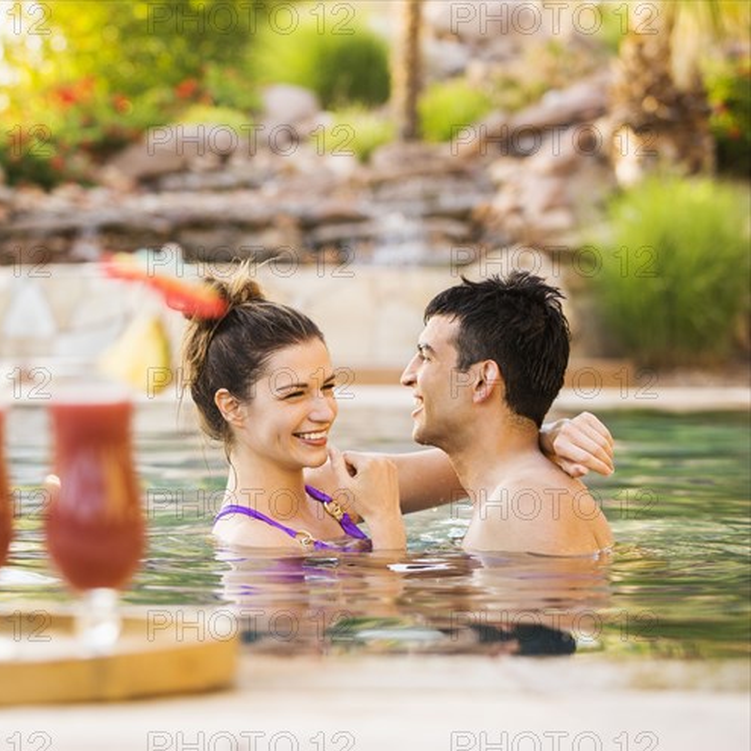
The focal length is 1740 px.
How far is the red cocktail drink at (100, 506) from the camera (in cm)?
243.6
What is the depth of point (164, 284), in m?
2.555
